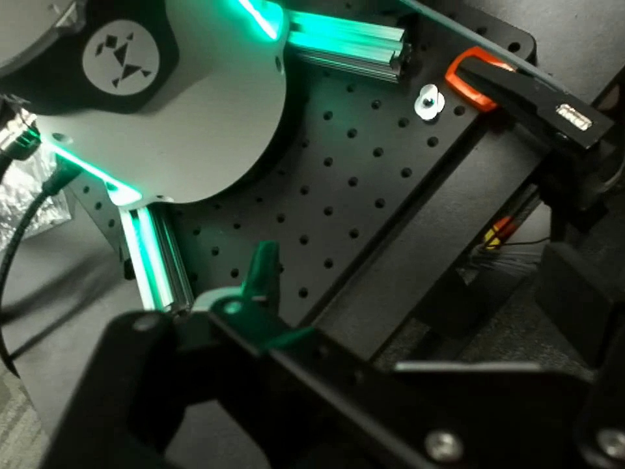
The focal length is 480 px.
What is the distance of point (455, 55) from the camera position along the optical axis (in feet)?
0.99

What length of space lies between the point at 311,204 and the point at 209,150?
0.249ft

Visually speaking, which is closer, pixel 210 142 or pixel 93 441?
pixel 93 441

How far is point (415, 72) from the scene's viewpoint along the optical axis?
0.32 meters

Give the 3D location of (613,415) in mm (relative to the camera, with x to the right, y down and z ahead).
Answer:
(46, 27, 71)

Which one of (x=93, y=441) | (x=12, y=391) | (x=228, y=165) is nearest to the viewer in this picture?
(x=93, y=441)

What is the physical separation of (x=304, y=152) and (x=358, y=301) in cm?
11.3

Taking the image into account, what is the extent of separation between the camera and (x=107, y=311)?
0.40 meters

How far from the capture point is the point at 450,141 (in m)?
0.30

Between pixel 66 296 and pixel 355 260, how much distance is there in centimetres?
27.6

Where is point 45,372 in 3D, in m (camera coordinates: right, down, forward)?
(-0.228, 0.118, 0.415)

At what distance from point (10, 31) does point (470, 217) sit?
0.826 ft

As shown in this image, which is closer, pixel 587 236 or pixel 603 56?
pixel 603 56

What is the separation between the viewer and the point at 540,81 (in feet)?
0.80

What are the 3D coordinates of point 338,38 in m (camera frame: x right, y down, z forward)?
(0.017, -0.131, 0.319)

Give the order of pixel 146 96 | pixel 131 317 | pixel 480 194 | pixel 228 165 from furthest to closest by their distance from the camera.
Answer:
pixel 228 165 → pixel 480 194 → pixel 146 96 → pixel 131 317

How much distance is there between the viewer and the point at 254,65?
1.006ft

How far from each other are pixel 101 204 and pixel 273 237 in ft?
0.60

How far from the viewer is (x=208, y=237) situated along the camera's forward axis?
0.36m

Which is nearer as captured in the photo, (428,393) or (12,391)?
(428,393)

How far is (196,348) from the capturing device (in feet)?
0.36

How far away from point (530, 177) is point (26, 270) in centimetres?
44.4

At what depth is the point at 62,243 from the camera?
1.467 feet
